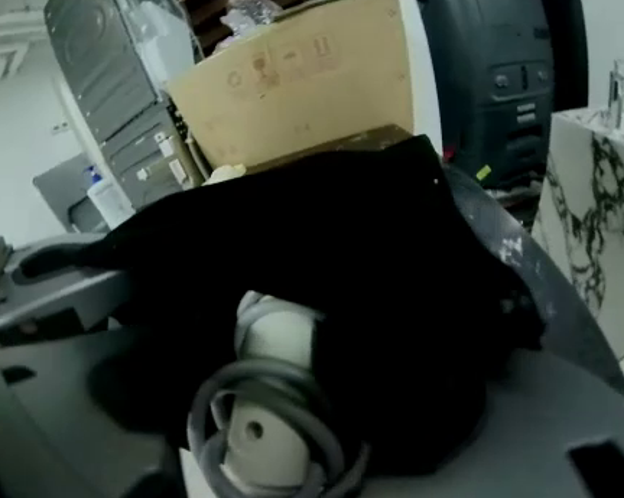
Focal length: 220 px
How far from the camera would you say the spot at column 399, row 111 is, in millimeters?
394 mm or so.
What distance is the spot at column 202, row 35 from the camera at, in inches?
That's 51.8 in.
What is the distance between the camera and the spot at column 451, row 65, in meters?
Approximately 0.541 m.
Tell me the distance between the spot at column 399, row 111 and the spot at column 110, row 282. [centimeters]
52.2 cm or so.
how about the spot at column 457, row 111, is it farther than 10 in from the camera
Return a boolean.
True
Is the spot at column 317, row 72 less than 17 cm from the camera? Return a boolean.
False
